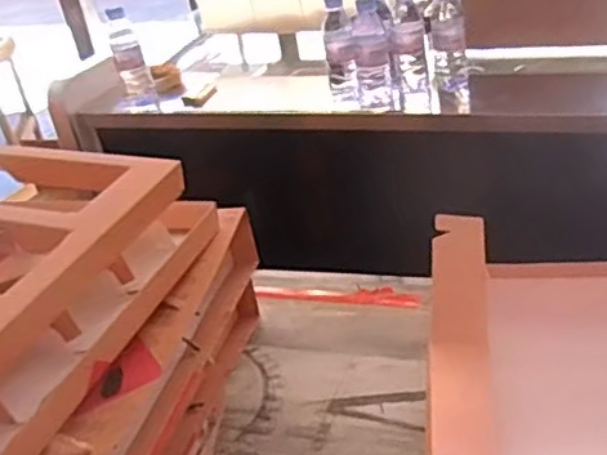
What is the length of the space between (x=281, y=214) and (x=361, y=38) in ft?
2.511

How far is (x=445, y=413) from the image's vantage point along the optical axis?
654 mm

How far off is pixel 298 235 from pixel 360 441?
1.210m

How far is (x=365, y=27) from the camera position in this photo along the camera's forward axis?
119.5 cm

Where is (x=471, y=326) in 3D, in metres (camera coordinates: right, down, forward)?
(0.171, 0.101, 0.731)

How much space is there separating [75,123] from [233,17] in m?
0.463

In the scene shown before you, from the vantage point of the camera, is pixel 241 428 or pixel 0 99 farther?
pixel 0 99

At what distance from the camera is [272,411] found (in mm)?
782

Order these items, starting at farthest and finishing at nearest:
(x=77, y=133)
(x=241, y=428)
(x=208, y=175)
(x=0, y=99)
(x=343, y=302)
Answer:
1. (x=0, y=99)
2. (x=208, y=175)
3. (x=77, y=133)
4. (x=343, y=302)
5. (x=241, y=428)

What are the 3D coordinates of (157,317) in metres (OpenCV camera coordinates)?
(-0.135, 0.084, 0.728)

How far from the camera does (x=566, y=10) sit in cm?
134.8

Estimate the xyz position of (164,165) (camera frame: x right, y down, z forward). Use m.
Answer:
(-0.133, -0.062, 0.734)

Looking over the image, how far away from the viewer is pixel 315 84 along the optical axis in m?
1.373

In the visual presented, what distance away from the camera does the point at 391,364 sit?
79.3 cm

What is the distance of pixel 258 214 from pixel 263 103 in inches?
21.46

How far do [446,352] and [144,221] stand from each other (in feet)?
1.039

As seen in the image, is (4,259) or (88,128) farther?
(88,128)

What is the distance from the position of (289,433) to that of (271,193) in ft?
3.827

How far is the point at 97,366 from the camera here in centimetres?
63.9

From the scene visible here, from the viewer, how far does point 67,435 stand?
24.08 inches

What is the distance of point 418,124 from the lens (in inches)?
48.92

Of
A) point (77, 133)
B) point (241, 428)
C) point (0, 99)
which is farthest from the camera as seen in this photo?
point (0, 99)
